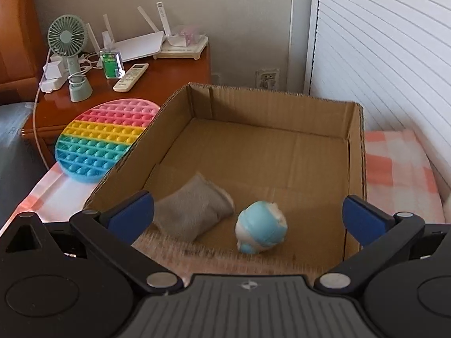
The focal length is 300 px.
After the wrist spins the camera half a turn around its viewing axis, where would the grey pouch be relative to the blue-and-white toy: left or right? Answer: right
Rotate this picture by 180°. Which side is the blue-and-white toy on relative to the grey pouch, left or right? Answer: left
